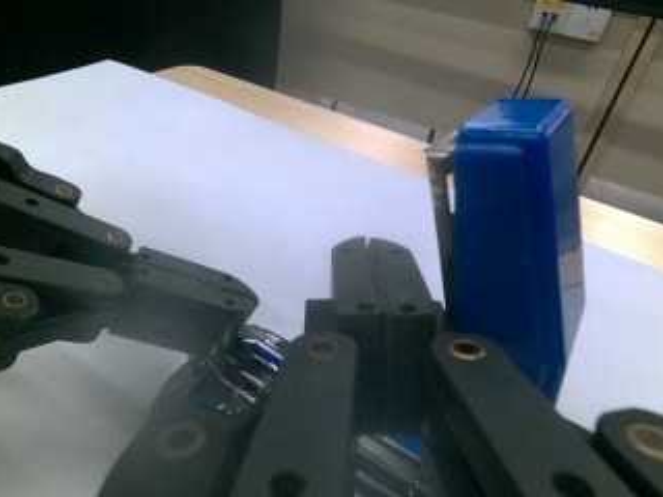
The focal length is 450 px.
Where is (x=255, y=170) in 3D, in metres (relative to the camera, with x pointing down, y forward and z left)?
(-0.052, 0.302, 0.051)

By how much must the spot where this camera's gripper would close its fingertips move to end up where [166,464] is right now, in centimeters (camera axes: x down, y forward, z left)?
(1.7, -6.5, 2.6)

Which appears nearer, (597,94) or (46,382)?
(46,382)

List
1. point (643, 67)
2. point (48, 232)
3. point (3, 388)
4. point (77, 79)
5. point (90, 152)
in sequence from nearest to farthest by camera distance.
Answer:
point (48, 232) → point (3, 388) → point (90, 152) → point (77, 79) → point (643, 67)

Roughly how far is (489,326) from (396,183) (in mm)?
236

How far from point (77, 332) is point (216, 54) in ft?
3.375

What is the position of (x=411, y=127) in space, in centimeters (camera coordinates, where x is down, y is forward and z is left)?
(-37.9, 140.6, -24.9)

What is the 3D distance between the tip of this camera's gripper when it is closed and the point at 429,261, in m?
0.138

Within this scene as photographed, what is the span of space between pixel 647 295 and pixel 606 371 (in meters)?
0.070

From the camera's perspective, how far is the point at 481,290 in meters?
0.073

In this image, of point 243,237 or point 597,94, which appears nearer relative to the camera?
point 243,237

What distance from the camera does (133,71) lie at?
1.398 ft

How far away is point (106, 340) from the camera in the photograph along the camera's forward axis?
18.5cm

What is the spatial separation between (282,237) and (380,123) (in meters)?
1.288

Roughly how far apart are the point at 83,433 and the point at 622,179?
1.423m

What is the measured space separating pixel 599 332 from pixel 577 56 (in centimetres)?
117.3

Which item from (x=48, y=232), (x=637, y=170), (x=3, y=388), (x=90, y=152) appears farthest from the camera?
(x=637, y=170)

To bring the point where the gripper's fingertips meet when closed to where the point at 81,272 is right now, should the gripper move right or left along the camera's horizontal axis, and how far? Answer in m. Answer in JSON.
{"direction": "left", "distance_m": 0.072}

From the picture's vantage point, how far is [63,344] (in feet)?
0.596

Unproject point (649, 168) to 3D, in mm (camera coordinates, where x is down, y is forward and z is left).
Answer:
(-212, 1191, -845)

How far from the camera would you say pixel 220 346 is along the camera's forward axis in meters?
0.148

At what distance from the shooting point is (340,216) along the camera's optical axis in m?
0.269

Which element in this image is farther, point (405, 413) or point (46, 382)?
point (46, 382)

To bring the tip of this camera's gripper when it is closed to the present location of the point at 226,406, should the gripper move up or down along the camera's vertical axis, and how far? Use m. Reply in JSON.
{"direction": "down", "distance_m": 0.043}

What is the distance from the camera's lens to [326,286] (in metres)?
0.222

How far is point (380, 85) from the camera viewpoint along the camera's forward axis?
4.603ft

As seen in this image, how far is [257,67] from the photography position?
1147 mm
